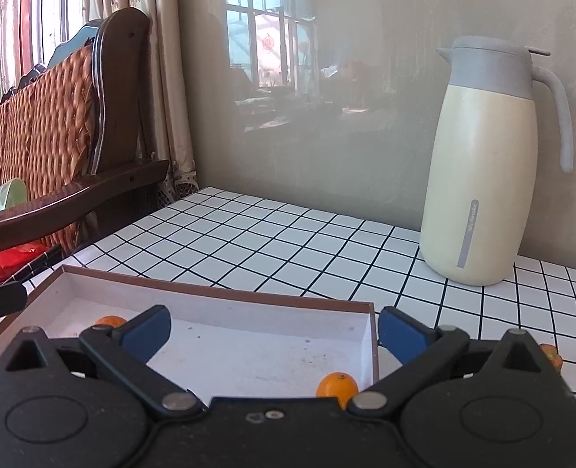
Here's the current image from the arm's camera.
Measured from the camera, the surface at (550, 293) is 0.301m away.
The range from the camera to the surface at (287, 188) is 0.590m.
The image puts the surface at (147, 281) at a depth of 0.285m.
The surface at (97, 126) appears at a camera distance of 0.537m.
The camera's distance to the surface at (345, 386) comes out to 0.197m.
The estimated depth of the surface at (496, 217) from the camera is 0.288m.
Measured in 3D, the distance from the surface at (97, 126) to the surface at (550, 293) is 0.795m.
